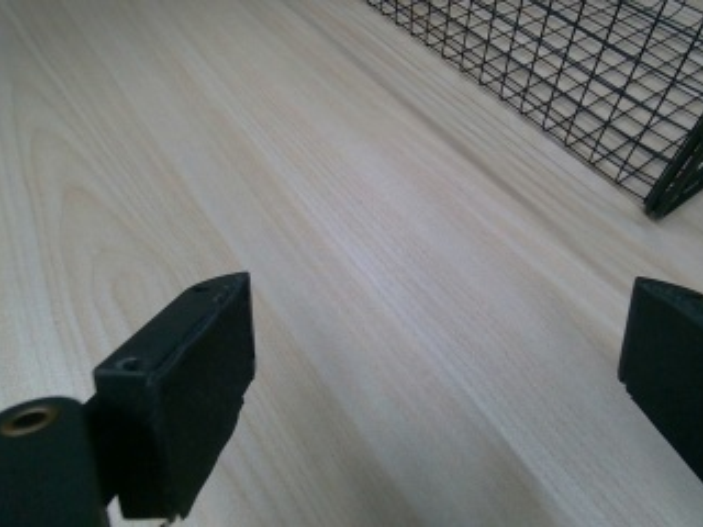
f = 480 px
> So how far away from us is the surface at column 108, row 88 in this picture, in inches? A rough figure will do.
9
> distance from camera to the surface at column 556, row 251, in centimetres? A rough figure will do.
16
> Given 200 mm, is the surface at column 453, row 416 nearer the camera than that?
Yes
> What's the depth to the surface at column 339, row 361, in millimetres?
146
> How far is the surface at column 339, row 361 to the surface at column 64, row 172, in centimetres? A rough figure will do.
14
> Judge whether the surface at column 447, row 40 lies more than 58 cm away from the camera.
No
